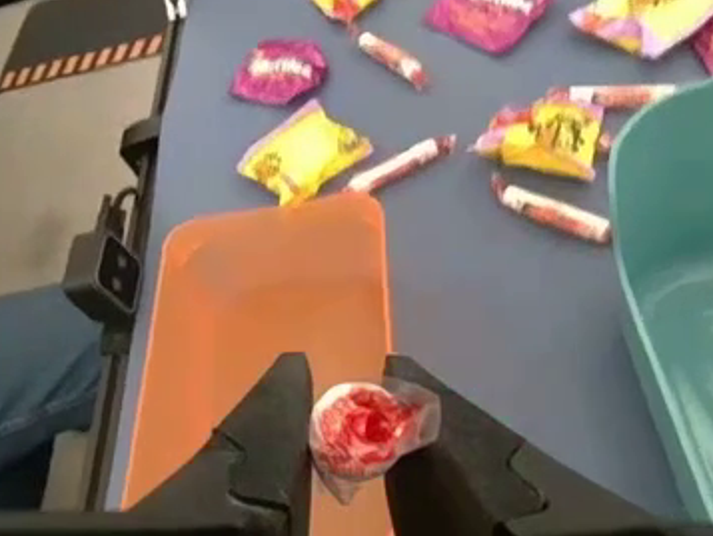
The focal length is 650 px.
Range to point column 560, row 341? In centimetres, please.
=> 35.3 centimetres.
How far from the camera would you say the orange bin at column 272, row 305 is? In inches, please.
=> 15.8 inches.
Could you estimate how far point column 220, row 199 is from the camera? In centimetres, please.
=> 45.8 centimetres.
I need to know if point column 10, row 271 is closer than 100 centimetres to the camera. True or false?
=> False.
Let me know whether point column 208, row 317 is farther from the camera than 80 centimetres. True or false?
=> False.
